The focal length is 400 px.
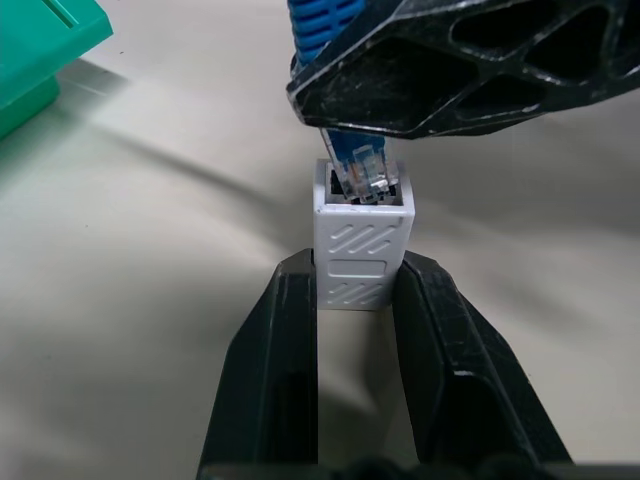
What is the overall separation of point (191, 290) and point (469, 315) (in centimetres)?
6.9

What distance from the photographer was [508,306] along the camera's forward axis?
0.329 feet

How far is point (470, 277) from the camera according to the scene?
0.105 m

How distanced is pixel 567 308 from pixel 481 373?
5.7 cm

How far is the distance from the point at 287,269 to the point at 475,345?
0.040 meters

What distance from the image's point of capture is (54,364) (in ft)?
0.292

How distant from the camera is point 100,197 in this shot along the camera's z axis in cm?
12.2

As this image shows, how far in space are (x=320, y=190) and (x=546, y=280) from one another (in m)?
0.070

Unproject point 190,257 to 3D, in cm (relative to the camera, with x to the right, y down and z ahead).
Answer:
(-3.6, 0.4, 10.9)

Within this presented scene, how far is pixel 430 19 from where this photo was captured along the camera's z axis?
0.053 m

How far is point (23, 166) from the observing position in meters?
0.129

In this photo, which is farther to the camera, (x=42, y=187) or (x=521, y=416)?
(x=42, y=187)

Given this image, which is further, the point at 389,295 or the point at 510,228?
the point at 510,228

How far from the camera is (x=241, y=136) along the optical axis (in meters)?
0.141

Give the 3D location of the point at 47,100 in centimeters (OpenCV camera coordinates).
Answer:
(-10.3, -5.3, 14.7)

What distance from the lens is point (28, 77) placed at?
4.42 inches

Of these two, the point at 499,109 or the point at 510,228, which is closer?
the point at 499,109

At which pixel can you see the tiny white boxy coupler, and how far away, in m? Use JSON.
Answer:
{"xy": [360, 245], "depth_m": 0.082}
